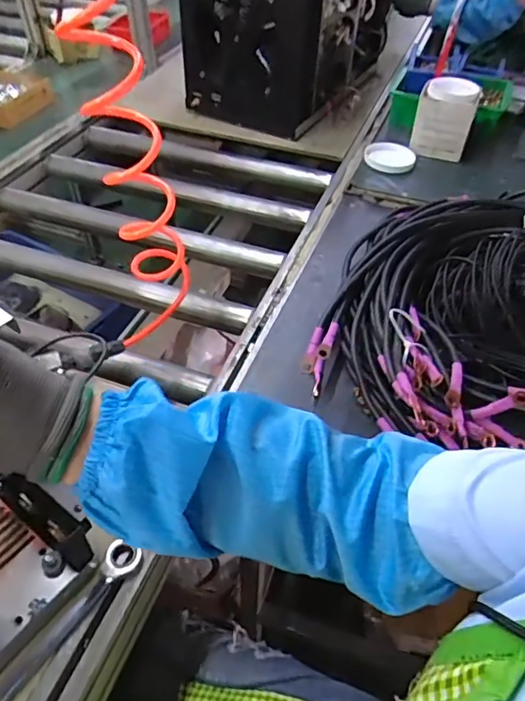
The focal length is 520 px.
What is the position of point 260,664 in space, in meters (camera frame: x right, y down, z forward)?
(-0.002, 0.370, 0.616)

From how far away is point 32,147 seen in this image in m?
1.099

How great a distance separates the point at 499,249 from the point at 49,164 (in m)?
0.926

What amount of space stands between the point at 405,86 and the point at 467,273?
0.617 m

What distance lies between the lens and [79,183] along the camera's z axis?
1.136 meters

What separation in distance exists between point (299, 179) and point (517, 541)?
950 millimetres

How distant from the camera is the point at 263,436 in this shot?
36.1 centimetres

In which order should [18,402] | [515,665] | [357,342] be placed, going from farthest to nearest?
[357,342] > [18,402] > [515,665]

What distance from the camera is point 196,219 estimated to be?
3.479 ft

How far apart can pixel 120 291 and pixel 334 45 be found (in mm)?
806

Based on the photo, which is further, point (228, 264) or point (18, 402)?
point (228, 264)

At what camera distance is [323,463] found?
0.346 metres

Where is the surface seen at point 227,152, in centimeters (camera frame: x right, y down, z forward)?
(-7.6, -43.0, 113.3)

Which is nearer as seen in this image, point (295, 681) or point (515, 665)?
point (515, 665)

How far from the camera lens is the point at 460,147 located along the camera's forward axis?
3.374ft

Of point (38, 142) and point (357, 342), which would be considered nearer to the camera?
point (357, 342)

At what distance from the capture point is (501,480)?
0.301 metres

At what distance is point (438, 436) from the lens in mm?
593

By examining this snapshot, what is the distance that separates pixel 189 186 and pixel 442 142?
50.1cm

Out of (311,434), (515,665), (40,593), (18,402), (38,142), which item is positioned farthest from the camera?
(38,142)

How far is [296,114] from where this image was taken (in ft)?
3.760

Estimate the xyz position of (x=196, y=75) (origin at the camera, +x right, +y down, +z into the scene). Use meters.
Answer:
(-0.147, -0.606, 1.151)

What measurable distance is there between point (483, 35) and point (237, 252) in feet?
3.519
